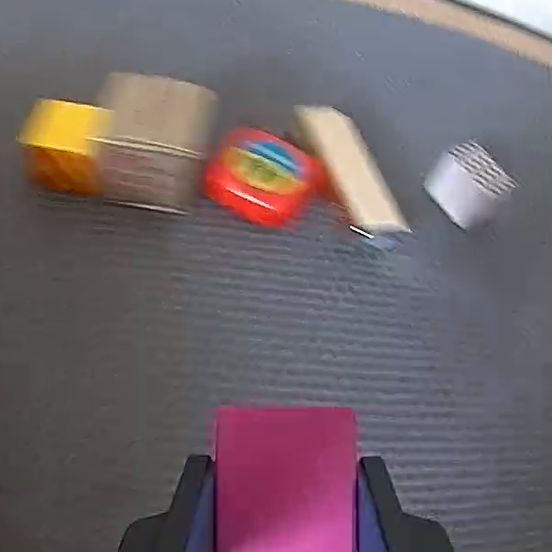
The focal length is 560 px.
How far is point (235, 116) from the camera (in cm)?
29.3
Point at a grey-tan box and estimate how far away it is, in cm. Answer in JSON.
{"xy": [154, 143], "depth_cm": 21.4}
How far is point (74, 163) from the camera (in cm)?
22.5
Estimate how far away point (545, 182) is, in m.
0.346
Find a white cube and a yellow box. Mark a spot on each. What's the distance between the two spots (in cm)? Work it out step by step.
White cube: at (470, 182), depth ~ 27.7 cm
Yellow box: at (61, 145), depth ~ 21.9 cm
Offset across the image ~ 19.3 cm
Depth offset = 27.7 - 21.9 = 5.8 cm
Distance = sqrt(offset across the image**2 + depth offset**2) = sqrt(19.3**2 + 5.8**2) = 20.2 cm
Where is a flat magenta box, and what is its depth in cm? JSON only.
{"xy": [285, 532], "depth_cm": 10.4}
